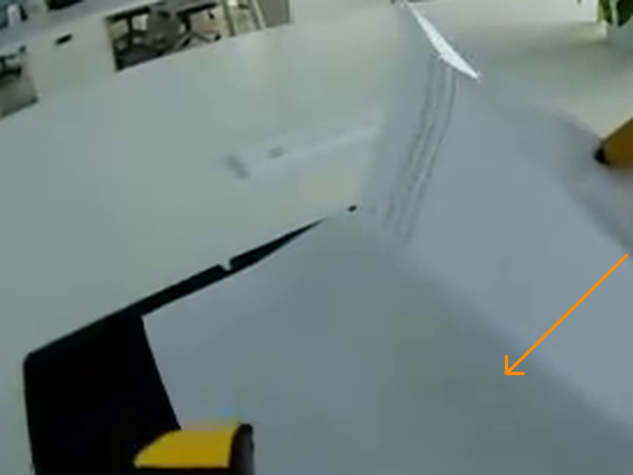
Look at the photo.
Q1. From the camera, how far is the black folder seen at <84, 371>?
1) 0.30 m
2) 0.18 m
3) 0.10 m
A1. 1

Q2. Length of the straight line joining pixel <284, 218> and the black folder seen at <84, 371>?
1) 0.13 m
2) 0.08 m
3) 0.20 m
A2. 3

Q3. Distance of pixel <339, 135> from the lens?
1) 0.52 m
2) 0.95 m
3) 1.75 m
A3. 1

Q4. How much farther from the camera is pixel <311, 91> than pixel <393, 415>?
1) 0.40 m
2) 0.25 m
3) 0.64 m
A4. 1

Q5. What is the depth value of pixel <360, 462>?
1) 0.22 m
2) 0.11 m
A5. 1

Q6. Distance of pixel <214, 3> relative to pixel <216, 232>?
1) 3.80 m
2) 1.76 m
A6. 1

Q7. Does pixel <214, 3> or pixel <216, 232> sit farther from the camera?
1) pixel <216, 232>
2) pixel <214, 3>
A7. 2

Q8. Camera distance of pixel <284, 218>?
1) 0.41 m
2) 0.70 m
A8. 1

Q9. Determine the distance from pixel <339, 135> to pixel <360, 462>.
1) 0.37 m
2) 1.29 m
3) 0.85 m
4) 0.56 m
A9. 1

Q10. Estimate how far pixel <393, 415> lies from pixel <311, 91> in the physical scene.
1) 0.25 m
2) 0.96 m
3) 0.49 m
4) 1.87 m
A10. 3

